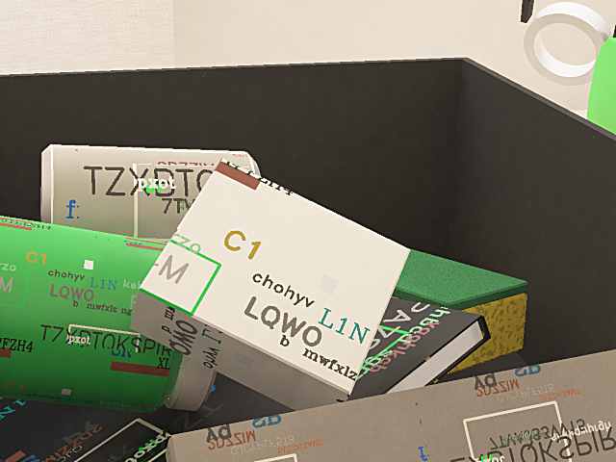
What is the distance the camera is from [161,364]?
367mm

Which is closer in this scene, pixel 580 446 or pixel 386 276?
pixel 580 446

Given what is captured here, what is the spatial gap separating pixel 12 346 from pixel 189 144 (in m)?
0.31

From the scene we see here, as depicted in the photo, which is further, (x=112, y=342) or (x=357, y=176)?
(x=357, y=176)

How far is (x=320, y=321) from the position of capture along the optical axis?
34.5 cm

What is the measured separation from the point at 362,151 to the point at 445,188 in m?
0.07

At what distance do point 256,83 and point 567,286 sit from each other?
9.62 inches

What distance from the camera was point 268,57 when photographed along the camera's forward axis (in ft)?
11.06

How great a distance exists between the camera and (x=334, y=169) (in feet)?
2.21

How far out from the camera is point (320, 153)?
66.7cm

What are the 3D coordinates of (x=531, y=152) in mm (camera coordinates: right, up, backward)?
(136, 48, -575)

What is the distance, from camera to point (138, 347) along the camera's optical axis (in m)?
0.36

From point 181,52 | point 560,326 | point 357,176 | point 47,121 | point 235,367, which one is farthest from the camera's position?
point 181,52

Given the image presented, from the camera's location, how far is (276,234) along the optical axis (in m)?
0.36

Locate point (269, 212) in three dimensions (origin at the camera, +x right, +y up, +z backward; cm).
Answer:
(-1.5, 0.7, -36.7)

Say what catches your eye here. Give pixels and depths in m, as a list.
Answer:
- box (269,290): 0.347 m

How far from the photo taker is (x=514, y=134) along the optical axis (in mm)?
595

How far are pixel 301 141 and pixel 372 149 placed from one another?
0.05m
